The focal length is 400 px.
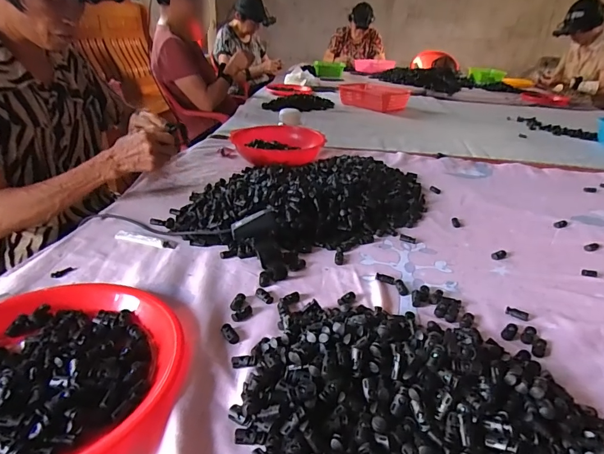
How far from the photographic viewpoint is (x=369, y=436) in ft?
1.145

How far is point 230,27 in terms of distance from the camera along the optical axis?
2108 millimetres

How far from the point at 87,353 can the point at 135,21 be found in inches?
97.41

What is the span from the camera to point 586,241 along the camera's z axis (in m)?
0.706

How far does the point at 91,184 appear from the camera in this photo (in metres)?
0.727

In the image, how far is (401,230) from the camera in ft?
2.358

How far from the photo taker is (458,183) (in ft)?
3.061

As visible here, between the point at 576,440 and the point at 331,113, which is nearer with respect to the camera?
the point at 576,440

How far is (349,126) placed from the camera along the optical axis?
1324mm

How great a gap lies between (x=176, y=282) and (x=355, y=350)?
0.275 meters

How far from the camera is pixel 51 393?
0.361 metres

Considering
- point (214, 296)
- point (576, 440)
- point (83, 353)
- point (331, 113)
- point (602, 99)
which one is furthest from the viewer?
point (602, 99)

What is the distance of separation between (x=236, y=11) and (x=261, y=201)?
1.751 m

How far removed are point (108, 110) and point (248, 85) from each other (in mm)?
1341

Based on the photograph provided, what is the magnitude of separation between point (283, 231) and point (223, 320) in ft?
0.707

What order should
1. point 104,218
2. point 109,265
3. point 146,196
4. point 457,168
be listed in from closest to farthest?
point 109,265 < point 104,218 < point 146,196 < point 457,168

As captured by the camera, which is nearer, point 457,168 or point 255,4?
point 457,168

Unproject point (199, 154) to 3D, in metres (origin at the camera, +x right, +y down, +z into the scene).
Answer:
(-0.270, -0.191, 1.043)

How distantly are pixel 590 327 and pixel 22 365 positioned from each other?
2.141ft

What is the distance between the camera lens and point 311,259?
24.47 inches

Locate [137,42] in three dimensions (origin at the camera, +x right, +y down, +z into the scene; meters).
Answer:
(-0.978, -1.098, 2.361)

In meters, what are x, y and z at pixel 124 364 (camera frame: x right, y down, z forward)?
(-0.180, 0.139, 0.401)

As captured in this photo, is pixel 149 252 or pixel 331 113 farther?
pixel 331 113
